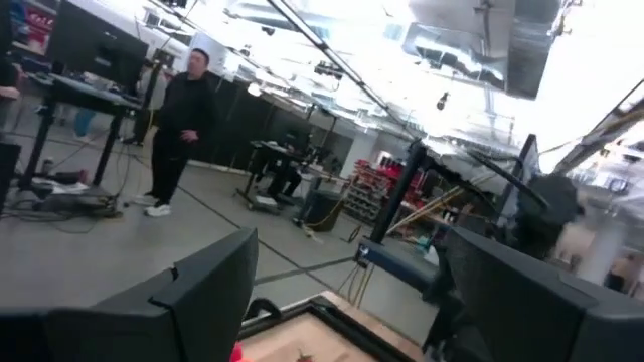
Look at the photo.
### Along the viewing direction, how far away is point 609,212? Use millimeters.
It's 3785 mm away.

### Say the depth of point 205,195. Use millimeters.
It's 4263 mm away.

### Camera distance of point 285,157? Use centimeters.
Roughly 472.6 cm from the viewpoint.

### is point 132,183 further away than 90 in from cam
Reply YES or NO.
YES

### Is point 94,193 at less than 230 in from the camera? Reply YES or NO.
YES

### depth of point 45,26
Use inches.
Around 98.6 in.

